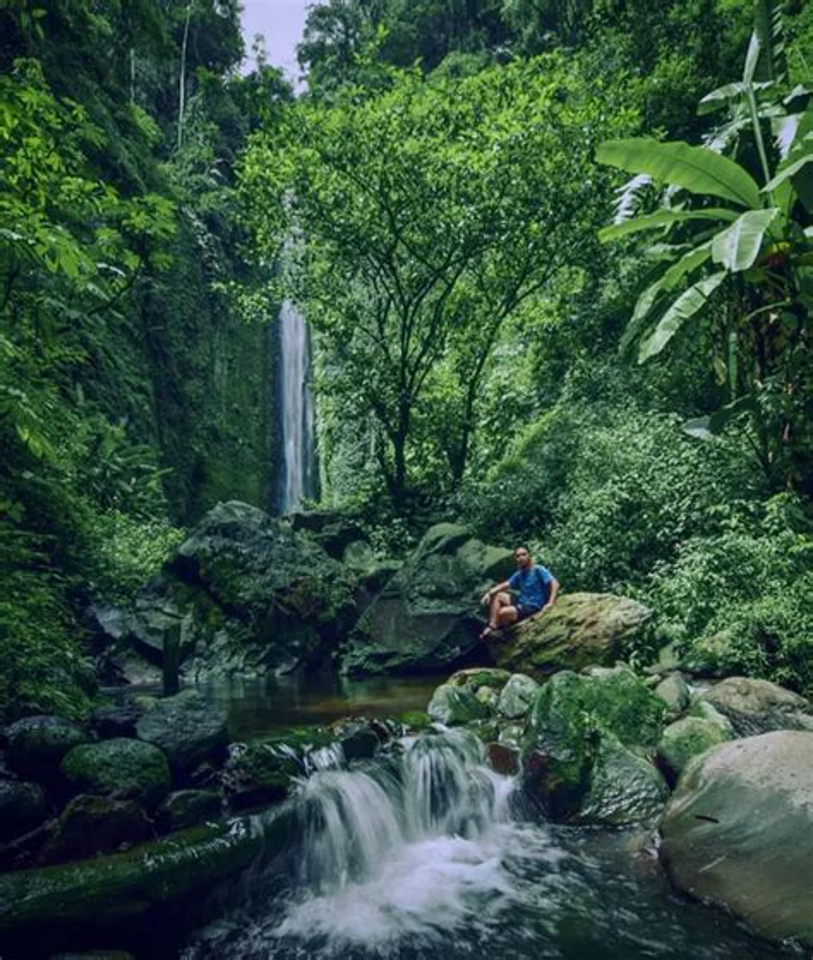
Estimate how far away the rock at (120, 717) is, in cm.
476.6
